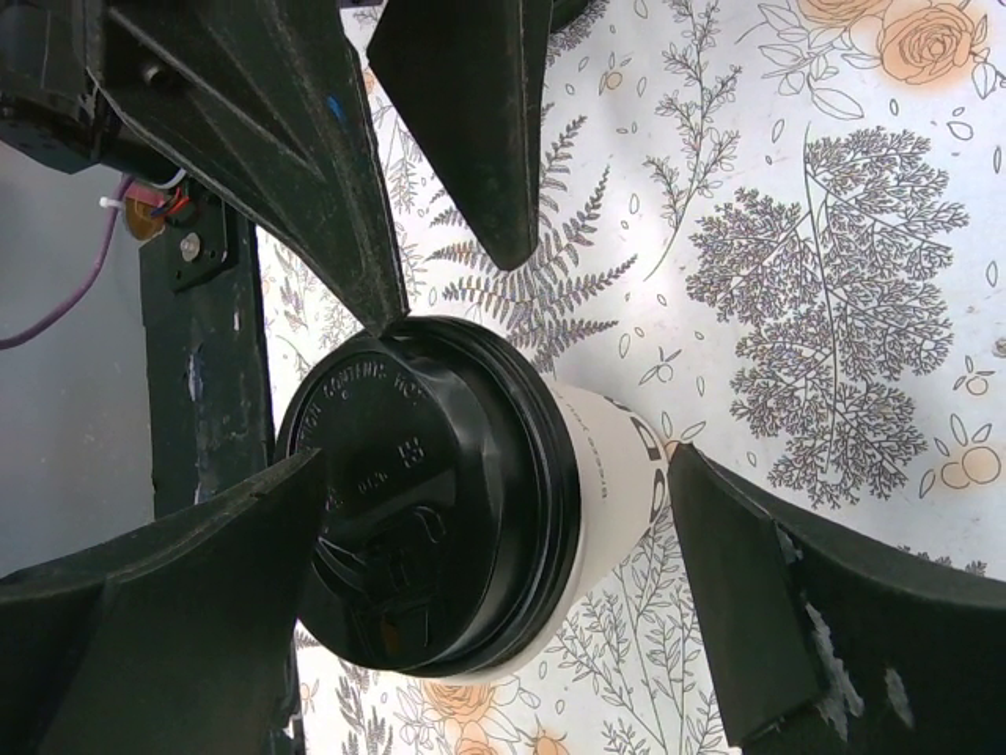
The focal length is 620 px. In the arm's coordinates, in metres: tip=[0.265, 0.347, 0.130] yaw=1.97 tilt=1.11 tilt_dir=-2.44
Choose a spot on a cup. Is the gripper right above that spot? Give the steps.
Cup: pixel (491, 488)
Going straight down, the gripper lands at: (497, 463)
Offset right in the picture ≈ 0.010 m
Offset up in the picture ≈ -0.005 m
Picture right, in the arm's axes = (cos(yaw), sin(yaw)) = (cos(1.97), sin(1.97)) = (-0.389, 0.921)
Picture up, in the arm's axes = (-sin(yaw), cos(yaw)) = (-0.921, -0.389)
Move = offset right × picture right + offset up × picture up = 0.010 × (-0.389, 0.921) + (-0.005) × (-0.921, -0.389) = (0.001, 0.011) m
New position = tip + move = (0.265, 0.347) + (0.001, 0.011) = (0.266, 0.358) m
Distance to move = √(0.001² + 0.011²) = 0.011 m
Lined up (within 0.02 m)? 0.011 < 0.02, so yes
